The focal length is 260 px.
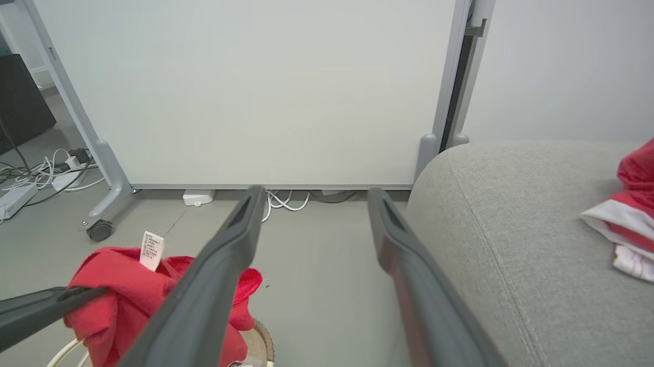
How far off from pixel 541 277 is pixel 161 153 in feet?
2.882

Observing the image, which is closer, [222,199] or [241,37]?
[241,37]

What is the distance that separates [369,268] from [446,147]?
37.4cm

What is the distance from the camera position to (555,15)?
0.499 m

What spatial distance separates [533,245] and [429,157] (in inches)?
19.70

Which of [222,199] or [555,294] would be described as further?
[222,199]

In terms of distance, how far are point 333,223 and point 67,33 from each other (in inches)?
32.50

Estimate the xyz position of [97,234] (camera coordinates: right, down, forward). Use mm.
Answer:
(-665, 149, 717)

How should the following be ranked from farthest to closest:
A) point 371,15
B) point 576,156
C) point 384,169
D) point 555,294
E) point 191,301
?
1. point 384,169
2. point 371,15
3. point 576,156
4. point 555,294
5. point 191,301

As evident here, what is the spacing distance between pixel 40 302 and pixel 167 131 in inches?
25.73

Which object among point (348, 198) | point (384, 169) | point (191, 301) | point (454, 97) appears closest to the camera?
point (191, 301)

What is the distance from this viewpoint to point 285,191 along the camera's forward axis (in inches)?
35.08

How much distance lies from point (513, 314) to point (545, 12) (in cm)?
60.3

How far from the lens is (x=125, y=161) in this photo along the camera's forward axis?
30.81 inches

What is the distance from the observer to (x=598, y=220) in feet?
0.729

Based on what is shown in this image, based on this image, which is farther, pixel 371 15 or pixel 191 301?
pixel 371 15

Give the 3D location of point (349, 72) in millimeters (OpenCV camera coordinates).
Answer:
(51, -256, 597)

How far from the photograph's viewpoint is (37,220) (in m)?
0.820

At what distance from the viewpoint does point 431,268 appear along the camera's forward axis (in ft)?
0.233

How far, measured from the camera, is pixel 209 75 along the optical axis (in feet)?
2.029

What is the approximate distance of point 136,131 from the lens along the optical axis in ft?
2.361

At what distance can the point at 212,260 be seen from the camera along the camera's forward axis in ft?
0.232

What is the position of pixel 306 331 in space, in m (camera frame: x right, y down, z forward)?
(-0.040, 0.293, 0.513)
